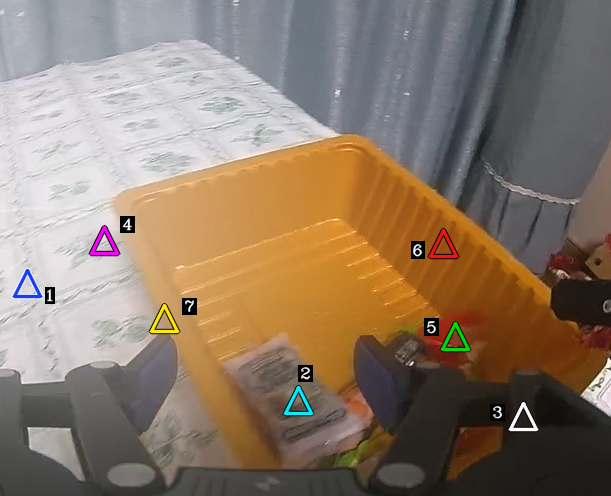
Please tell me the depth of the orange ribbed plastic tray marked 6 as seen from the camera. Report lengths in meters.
0.327

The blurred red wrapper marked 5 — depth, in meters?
0.270

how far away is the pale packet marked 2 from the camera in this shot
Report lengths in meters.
0.236

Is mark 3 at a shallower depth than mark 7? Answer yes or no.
yes

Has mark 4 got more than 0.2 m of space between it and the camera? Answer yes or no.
yes

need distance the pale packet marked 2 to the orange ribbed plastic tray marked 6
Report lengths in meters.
0.162

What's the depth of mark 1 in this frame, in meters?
0.306

